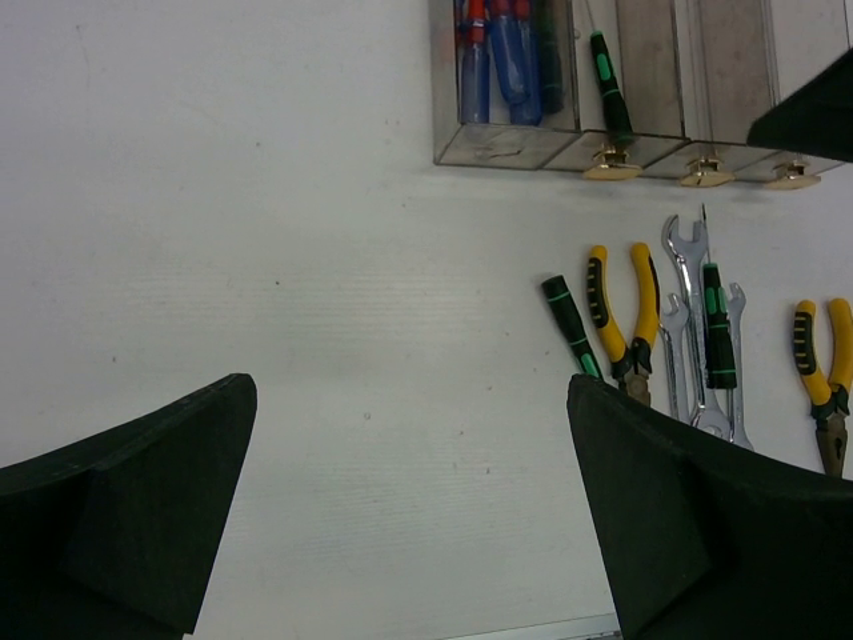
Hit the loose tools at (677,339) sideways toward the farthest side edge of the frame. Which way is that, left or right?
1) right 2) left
2) left

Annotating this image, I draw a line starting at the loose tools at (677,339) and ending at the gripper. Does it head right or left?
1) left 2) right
1) left

